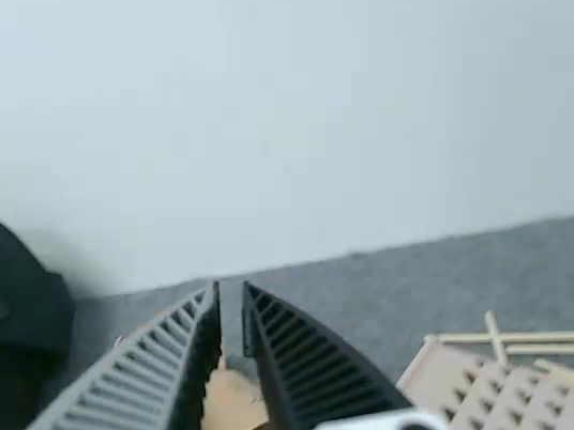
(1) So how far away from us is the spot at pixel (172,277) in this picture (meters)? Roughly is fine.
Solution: 0.61 meters
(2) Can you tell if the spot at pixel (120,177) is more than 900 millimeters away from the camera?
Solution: no
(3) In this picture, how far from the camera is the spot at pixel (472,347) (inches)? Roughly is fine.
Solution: 17 inches
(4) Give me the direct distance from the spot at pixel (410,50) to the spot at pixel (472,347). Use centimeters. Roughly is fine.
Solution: 30 centimeters
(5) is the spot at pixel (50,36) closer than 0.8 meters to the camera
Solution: yes
